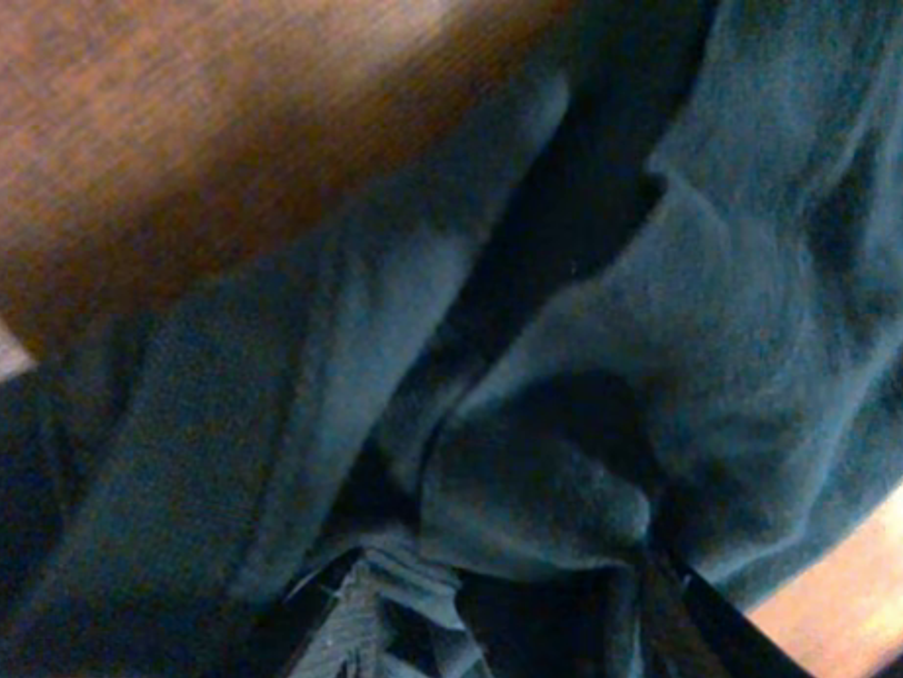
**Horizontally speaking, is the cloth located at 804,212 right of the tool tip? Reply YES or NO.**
YES

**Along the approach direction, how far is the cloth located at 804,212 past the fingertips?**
0.040 m in the pointing direction.

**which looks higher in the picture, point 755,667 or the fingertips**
In the picture, the fingertips appear higher than point 755,667.

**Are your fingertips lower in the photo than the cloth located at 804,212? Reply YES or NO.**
YES.

